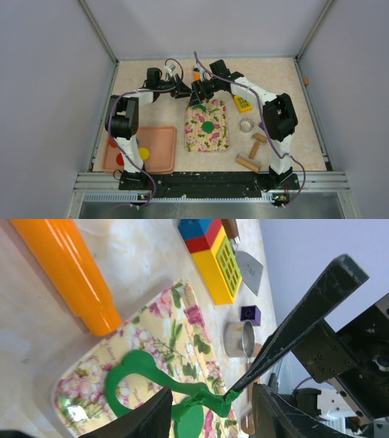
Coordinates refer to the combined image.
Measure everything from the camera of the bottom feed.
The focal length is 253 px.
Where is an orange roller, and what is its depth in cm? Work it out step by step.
Position in the image: (63, 270)
Edges: (51, 280), (90, 253)
Span in pixels = √((90 − 51)² + (280 − 253)²) = 47 px
Physical span ≈ 3.1 cm
Distance from the camera = focal length × physical span / span in pixels = 253 × 3.1 / 47 = 16.7 cm
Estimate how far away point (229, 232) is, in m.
0.437
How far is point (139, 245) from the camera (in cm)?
25.7
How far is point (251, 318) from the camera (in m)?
0.510
